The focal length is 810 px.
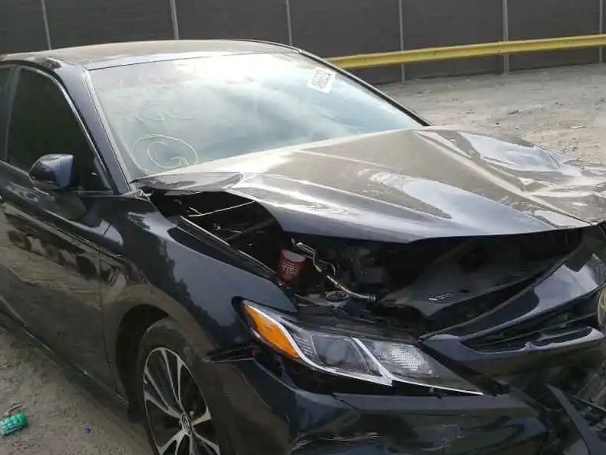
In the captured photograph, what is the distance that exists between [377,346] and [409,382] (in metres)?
0.14

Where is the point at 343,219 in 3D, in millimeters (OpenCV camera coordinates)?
(127, -26, 2513)

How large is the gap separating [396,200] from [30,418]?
7.27 ft

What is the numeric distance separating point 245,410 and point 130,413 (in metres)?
0.93

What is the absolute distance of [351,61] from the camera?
16.4 meters

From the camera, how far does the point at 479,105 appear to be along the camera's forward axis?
43.2 feet

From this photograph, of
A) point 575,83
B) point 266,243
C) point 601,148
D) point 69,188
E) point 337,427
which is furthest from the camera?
point 575,83

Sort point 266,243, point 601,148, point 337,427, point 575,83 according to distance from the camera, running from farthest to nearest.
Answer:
1. point 575,83
2. point 601,148
3. point 266,243
4. point 337,427

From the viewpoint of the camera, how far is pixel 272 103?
12.5ft

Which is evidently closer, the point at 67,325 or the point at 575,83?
the point at 67,325

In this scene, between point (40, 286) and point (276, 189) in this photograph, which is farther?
point (40, 286)

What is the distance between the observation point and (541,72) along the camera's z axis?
1771 cm

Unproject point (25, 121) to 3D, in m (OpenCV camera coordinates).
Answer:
(-1.34, -0.51, 3.94)

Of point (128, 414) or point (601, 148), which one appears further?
point (601, 148)

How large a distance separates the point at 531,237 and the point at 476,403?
0.65 metres

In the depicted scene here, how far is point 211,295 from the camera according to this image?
101 inches

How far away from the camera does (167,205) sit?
2.96 meters

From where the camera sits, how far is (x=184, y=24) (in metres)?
16.2

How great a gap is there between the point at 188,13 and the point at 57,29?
2530mm

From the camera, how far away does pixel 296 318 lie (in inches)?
93.6

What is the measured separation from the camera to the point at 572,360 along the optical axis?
93.7 inches

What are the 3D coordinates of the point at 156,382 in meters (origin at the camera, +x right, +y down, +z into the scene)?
(-0.53, 0.57, 2.94)

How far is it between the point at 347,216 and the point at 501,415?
2.50 ft
